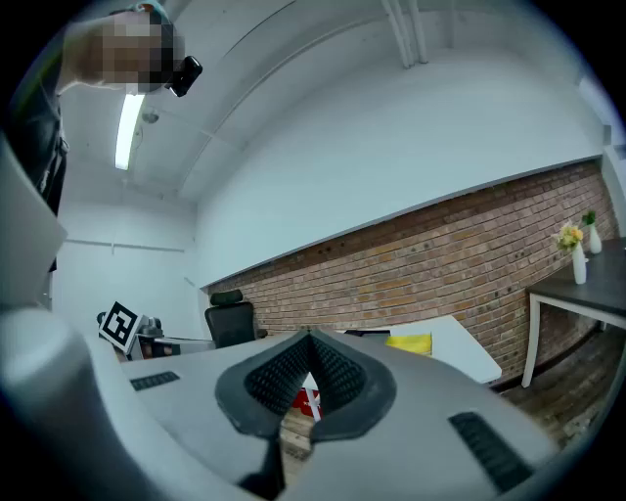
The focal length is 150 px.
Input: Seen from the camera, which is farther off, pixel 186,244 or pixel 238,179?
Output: Pixel 186,244.
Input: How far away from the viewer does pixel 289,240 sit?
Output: 1.12 m.
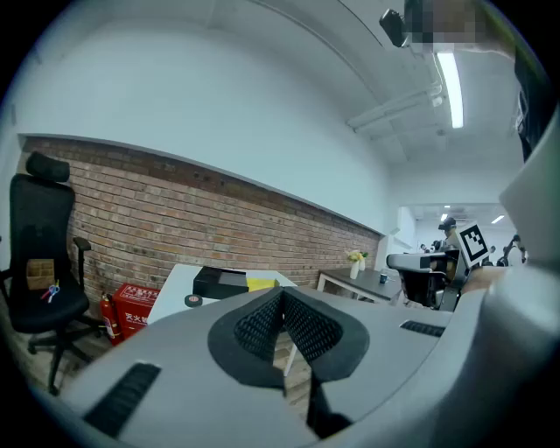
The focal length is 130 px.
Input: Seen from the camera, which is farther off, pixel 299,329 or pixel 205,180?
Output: Pixel 205,180.
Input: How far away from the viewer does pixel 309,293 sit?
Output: 0.09 m.
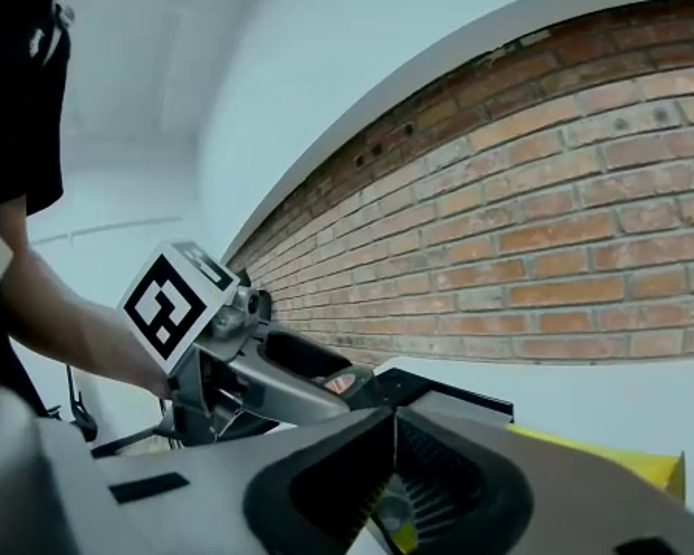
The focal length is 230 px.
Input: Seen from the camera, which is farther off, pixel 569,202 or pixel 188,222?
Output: Pixel 188,222.
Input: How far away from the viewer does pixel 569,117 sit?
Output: 0.26 m.
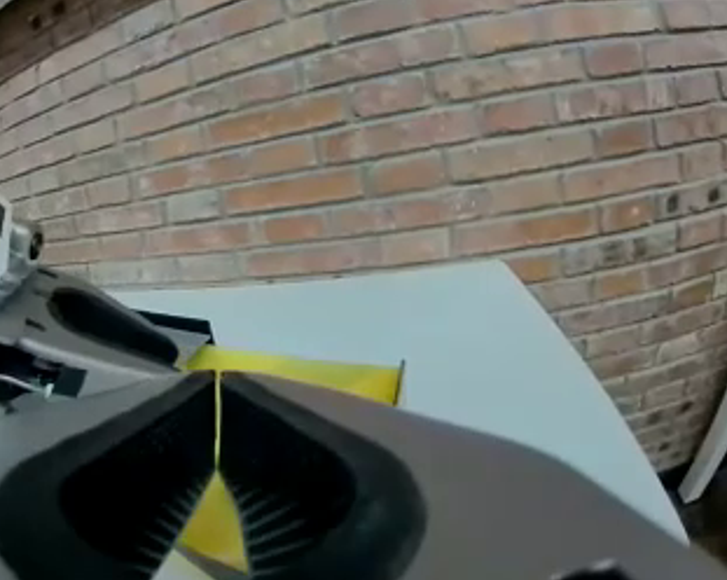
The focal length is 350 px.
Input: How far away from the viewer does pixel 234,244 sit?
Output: 0.57 m.
